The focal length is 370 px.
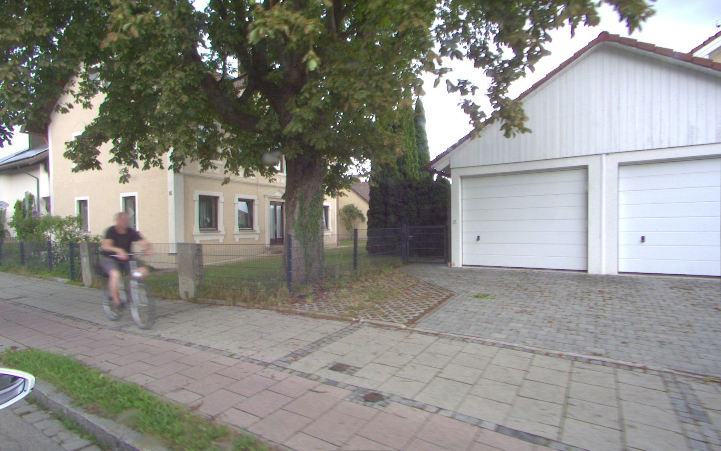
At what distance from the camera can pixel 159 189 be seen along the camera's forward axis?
13.9 m

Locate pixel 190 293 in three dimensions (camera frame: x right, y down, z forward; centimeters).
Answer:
(-341, 117, 737)

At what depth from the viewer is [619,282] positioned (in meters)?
7.23

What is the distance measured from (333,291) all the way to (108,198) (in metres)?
13.5

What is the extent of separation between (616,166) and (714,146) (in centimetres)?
152

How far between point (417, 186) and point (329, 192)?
19.6ft

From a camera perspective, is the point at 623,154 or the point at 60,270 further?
the point at 60,270

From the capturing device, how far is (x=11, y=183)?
3428cm

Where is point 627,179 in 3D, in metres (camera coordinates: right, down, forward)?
(5.64, -1.08, 7.79)

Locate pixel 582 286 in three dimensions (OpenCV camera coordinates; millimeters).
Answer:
(4200, 978, 7000)

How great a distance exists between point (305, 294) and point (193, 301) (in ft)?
7.68

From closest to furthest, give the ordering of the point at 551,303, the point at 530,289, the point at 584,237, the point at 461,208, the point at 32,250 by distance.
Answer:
the point at 551,303 < the point at 530,289 < the point at 584,237 < the point at 461,208 < the point at 32,250

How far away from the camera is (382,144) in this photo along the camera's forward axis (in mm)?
6035

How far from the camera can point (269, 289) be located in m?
6.85

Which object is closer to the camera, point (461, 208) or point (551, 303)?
point (551, 303)

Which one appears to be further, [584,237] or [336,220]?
[336,220]

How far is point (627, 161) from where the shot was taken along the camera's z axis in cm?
764

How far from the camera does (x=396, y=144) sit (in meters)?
6.14

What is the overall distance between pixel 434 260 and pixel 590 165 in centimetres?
519

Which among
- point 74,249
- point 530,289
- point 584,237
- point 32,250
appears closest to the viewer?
point 530,289

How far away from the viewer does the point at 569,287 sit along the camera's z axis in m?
6.92

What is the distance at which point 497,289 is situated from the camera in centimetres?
691

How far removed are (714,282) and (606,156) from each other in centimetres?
297
